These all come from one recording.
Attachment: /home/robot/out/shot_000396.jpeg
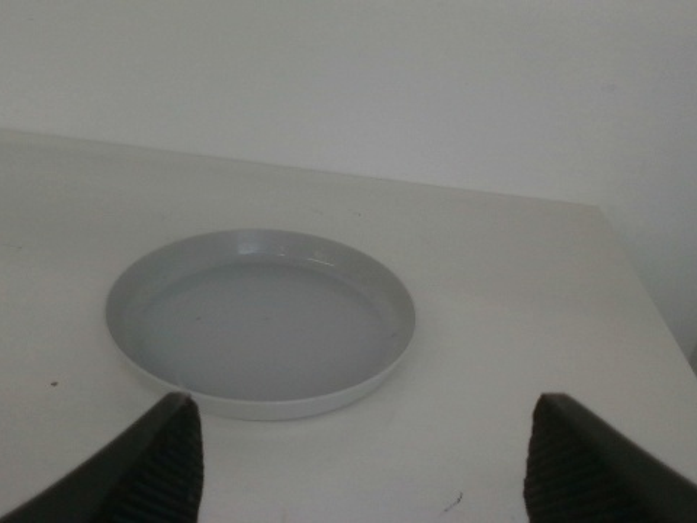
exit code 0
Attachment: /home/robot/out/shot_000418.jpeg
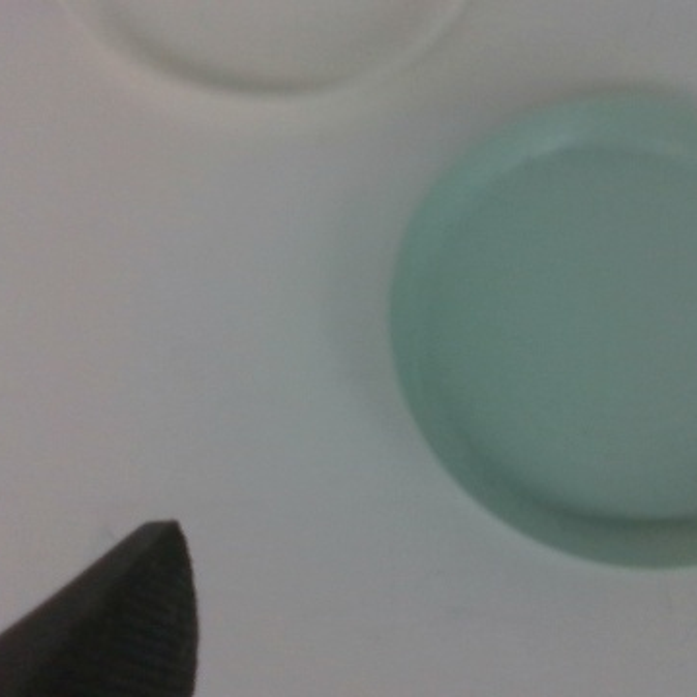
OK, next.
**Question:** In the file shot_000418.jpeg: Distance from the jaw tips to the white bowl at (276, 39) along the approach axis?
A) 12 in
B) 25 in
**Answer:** A

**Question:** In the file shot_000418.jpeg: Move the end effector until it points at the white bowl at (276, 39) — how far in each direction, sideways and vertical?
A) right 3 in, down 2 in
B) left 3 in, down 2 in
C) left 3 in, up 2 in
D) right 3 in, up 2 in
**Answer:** C

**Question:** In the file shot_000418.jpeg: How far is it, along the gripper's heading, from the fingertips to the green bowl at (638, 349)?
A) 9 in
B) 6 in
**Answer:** A

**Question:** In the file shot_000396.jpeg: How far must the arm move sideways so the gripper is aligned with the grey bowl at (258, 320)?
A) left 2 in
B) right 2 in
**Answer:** A

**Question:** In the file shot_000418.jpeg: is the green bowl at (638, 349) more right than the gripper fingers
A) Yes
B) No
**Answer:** A

